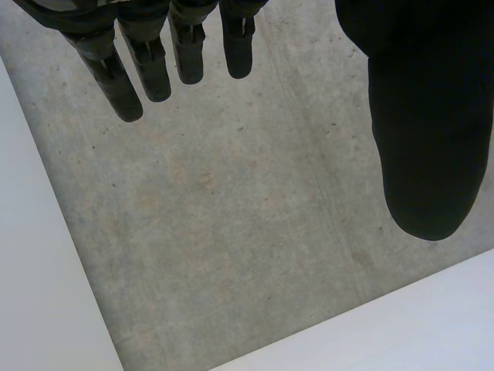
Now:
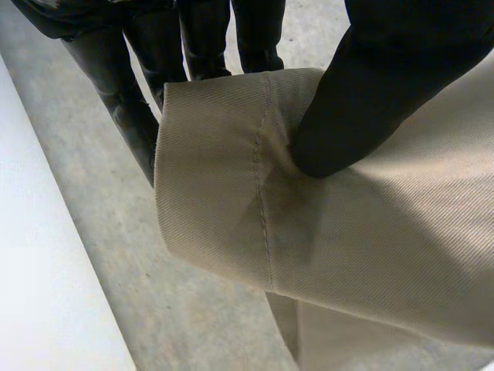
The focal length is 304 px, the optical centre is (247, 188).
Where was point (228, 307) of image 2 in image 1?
[177, 194]
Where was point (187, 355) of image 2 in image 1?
[128, 234]
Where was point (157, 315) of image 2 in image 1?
[100, 190]
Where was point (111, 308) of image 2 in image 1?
[49, 174]
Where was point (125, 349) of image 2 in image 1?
[61, 218]
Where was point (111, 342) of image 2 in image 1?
[44, 207]
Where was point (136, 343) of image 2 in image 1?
[74, 214]
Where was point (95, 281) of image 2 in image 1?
[30, 143]
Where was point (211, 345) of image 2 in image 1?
[154, 228]
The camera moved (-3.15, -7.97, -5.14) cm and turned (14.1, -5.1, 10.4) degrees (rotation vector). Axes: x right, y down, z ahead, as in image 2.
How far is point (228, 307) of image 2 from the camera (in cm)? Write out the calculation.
Match in image 1: (177, 194)
Lens distortion: small
Without the rotation = (177, 194) rotated by (-14.1, 5.1, -10.4) degrees = (212, 280)
Parallax in y = 280 - 307 = -27 px
Pixels from centre = 280 - 188 = 92 px
Depth = (focal length · move down - pixels from centre · move ahead) / parallax = (304 · (-7.97) - 92 · (-5.14)) / (-27) = (-2422.88 - (-472.88)) / (-27) = -1950 / (-27) = 72.2 cm
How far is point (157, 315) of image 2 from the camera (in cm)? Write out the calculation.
Match in image 1: (100, 190)
Lens distortion: small
Without the rotation = (100, 190) rotated by (-14.1, 5.1, -10.4) degrees = (136, 289)
Parallax in y = 289 - 315 = -26 px
Pixels from centre = 289 - 188 = 101 px
Depth = (focal length · move down - pixels from centre · move ahead) / parallax = (304 · (-7.97) - 101 · (-5.14)) / (-26) = (-2422.88 - (-519.14)) / (-26) = -1903.74 / (-26) = 73.2 cm
